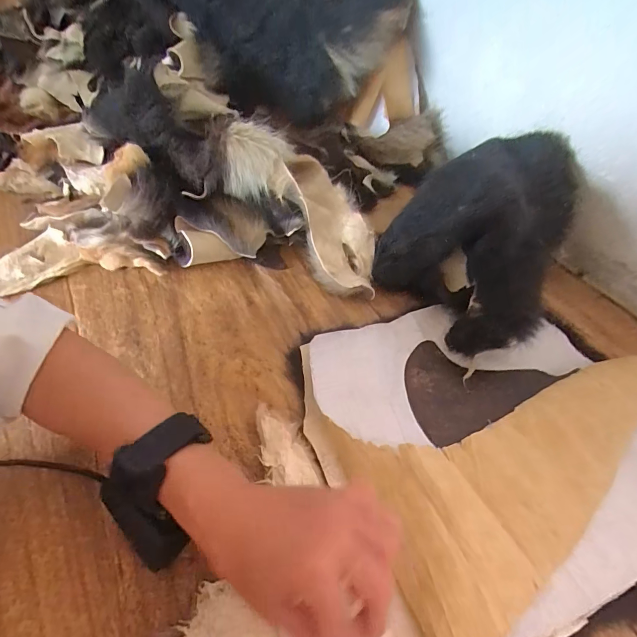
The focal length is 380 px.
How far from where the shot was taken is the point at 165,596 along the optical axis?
0.865ft

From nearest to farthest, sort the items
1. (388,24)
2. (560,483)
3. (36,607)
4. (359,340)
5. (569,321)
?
(36,607) < (560,483) < (359,340) < (569,321) < (388,24)

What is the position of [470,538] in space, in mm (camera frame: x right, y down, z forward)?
(108, 156, 271)

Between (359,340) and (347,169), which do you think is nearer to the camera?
(359,340)

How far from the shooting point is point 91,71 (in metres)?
0.610

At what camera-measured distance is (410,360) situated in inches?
15.38

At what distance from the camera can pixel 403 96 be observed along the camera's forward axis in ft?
2.124

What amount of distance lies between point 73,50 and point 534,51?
692 millimetres

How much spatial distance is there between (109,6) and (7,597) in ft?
2.591

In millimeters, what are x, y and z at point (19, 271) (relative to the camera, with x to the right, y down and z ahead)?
(-341, -54, 437)

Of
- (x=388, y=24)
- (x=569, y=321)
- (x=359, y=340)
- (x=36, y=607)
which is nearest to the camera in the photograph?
(x=36, y=607)

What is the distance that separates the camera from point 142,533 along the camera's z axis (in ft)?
0.846

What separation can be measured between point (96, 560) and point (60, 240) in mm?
352

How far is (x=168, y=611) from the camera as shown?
0.258m

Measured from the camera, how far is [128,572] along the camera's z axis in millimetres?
271

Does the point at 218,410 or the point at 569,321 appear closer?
the point at 218,410

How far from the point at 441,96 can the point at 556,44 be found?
0.162 metres

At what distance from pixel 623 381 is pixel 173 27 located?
2.504 feet

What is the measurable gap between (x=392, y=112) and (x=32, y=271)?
1.889ft

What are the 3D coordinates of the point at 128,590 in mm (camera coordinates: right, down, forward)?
(-131, 188, 265)

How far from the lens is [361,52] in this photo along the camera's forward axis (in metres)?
0.547

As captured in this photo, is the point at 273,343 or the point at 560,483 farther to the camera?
the point at 273,343

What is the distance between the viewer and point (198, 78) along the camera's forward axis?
0.559 m
